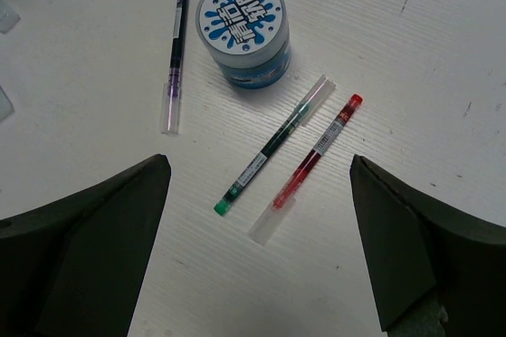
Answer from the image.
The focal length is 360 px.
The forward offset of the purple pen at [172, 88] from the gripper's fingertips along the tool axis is 133 millimeters.
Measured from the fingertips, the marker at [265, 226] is 146 millimeters away.
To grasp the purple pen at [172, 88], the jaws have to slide left.
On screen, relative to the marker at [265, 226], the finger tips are higher.
